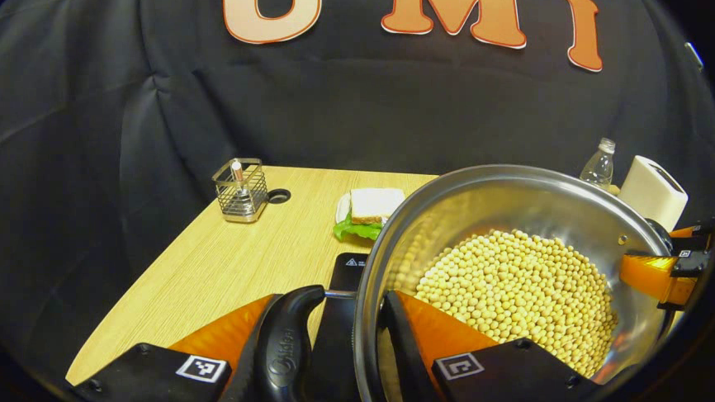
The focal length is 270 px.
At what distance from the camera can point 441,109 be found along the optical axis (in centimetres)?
58.8

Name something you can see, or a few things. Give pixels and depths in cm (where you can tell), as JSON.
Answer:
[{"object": "wire mesh holder", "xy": [240, 191]}, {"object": "dark glass induction cooktop", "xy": [350, 265]}, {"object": "round stainless-steel pot", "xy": [500, 195], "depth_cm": 21.1}, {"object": "black curved side handle", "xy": [287, 356], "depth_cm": 8.3}]

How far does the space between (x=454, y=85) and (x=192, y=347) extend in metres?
0.669

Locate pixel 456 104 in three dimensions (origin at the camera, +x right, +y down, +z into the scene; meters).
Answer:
(0.250, -0.260, 0.572)

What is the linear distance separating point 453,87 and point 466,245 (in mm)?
495

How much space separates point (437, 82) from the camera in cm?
54.1

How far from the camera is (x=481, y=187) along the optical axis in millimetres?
202

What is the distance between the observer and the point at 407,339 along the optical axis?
95 mm

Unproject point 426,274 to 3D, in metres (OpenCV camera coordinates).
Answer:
(0.055, 0.066, 0.196)

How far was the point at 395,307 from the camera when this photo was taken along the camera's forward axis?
0.121 m

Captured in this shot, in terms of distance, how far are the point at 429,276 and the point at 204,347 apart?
0.544 ft

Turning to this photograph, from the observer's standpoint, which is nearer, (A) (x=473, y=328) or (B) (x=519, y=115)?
(A) (x=473, y=328)

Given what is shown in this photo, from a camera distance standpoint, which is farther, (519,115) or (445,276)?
(519,115)

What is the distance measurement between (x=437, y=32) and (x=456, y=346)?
628 mm

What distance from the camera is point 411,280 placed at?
0.619 feet

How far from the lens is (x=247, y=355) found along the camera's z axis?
7.7cm

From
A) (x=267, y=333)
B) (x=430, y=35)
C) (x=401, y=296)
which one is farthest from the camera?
(x=430, y=35)

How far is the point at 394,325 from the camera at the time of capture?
11.0cm
